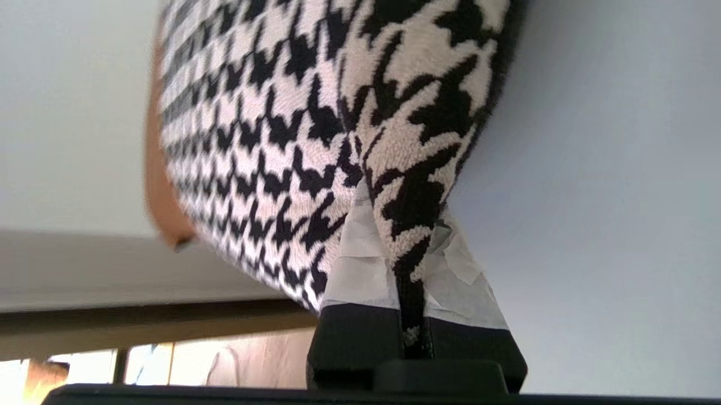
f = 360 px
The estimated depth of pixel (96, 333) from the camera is 64.9 cm.
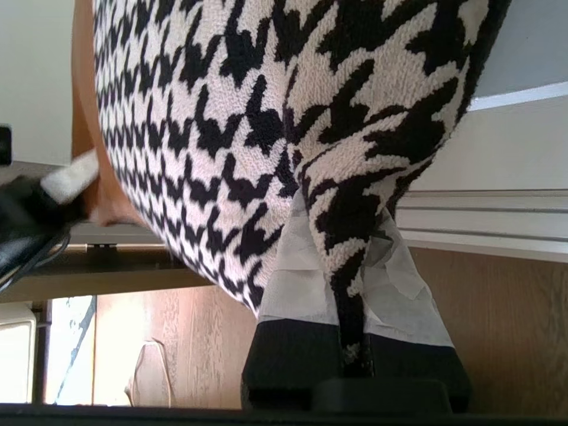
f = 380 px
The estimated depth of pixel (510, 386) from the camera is 66.3 cm.
